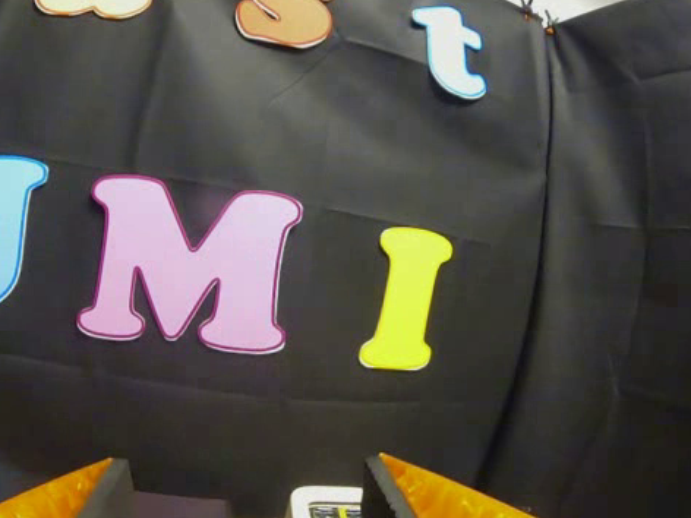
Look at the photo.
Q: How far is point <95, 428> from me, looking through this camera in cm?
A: 70.0
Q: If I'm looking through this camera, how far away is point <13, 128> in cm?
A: 67.0
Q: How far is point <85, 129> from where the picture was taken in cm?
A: 71.6
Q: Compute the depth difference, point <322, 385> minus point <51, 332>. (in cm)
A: 14.5
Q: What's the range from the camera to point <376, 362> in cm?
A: 87.1
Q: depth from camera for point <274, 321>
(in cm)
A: 80.9
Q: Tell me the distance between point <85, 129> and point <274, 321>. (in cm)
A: 51.1
